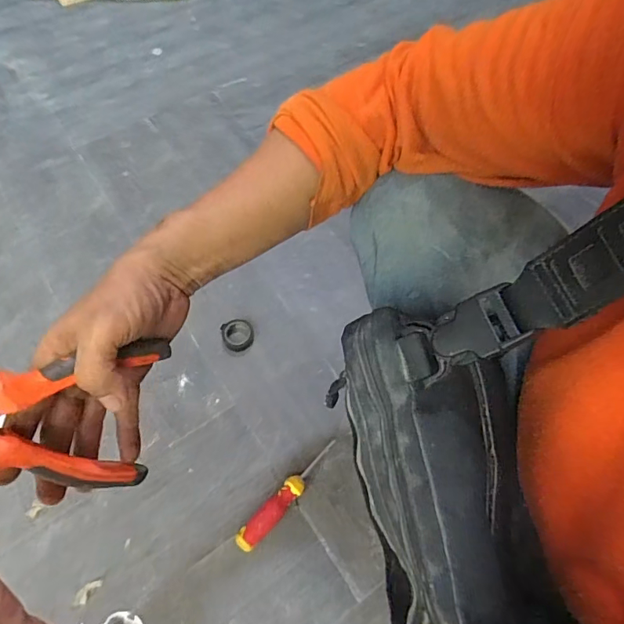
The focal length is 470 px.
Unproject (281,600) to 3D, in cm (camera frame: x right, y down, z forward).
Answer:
(-3.8, 35.8, 58.4)

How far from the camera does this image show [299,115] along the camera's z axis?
0.34 meters

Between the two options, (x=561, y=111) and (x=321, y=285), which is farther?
(x=321, y=285)

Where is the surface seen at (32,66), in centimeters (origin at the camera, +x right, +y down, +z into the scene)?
(-58.3, -51.3, 98.3)

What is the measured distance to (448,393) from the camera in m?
0.27

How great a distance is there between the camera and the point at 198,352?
2.398 feet

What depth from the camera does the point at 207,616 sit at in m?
0.57

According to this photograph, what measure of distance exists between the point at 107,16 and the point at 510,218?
1087 mm

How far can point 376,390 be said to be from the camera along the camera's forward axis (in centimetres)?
28.4

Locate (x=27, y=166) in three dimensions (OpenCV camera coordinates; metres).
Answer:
(-0.526, -0.268, 0.869)

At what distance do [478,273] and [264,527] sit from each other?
0.43 meters

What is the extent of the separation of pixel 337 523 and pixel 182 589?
0.21m

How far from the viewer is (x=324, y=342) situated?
2.439ft

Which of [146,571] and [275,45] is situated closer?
[146,571]

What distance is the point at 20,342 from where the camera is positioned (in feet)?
2.36

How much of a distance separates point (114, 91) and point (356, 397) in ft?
3.02

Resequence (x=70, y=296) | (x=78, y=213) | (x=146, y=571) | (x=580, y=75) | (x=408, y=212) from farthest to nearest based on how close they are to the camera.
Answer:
(x=78, y=213) → (x=70, y=296) → (x=146, y=571) → (x=408, y=212) → (x=580, y=75)

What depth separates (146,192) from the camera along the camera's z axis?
861mm

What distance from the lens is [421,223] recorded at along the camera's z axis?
34.0cm

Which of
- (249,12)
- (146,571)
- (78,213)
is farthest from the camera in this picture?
(249,12)

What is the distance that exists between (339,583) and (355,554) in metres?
0.04

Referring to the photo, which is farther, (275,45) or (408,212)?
(275,45)

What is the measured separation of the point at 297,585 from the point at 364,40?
3.571 ft
